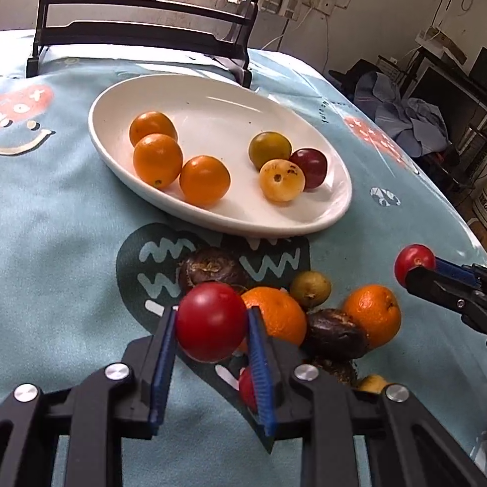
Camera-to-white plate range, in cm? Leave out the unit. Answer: 23.2
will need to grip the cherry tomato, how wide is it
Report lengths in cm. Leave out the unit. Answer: 2.7
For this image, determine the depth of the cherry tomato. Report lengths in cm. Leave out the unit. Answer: 10.8
